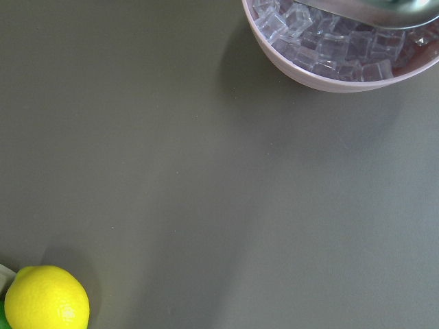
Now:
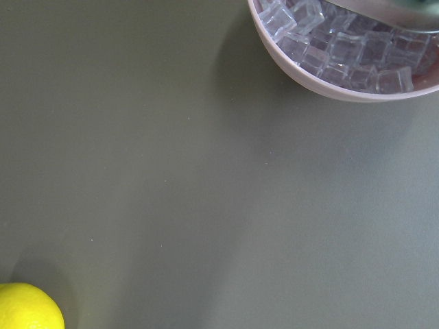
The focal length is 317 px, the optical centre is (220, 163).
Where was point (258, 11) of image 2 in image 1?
[255, 18]
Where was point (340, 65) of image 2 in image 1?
[328, 61]
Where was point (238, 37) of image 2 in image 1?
[239, 43]
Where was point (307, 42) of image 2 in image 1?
[298, 43]
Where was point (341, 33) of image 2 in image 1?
[328, 34]
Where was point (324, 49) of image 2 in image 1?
[313, 48]
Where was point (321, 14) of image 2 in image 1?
[309, 18]
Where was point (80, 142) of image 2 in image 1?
[101, 140]
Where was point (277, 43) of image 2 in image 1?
[272, 45]
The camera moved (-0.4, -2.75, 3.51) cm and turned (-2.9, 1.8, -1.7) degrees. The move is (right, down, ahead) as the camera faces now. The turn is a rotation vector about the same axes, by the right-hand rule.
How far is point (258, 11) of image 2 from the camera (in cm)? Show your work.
Match in image 1: (255, 18)
Lens distortion: small
Without the rotation = (255, 18) rotated by (2.9, -1.8, 1.7) degrees = (250, 0)
Disparity in y = 0 - 11 = -11 px
Pixels from centre = 0 - 163 = -163 px
Depth = (focal length * move down - pixels from centre * move ahead) / disparity = (317 * (-2.75) - (-163) * 3.51) / (-11) = (-871.75 - (-572.13)) / (-11) = -299.62 / (-11) = 27.2 cm
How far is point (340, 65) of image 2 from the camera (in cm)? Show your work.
Match in image 1: (328, 61)
Lens distortion: small
Without the rotation = (328, 61) rotated by (2.9, -1.8, 1.7) degrees = (322, 47)
Disparity in x = 322 - 340 = -18 px
Pixels from centre = 322 - 220 = 102 px
Depth = (focal length * move right - pixels from centre * move ahead) / disparity = (317 * (-0.4) - 102 * 3.51) / (-18) = (-126.8 - 358.02) / (-18) = -484.82 / (-18) = 26.9 cm
